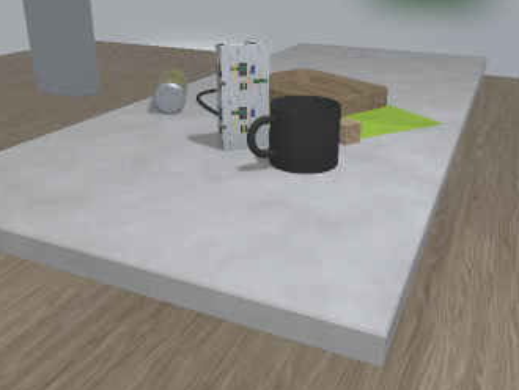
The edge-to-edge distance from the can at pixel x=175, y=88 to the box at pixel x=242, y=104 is 17 centimeters.
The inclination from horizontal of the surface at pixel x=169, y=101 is 90 degrees.
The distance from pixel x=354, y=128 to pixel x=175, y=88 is 31 centimeters.
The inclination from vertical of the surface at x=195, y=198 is 90 degrees.
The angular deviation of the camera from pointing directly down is 65 degrees.
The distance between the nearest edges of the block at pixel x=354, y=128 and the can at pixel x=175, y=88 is 26 centimeters.
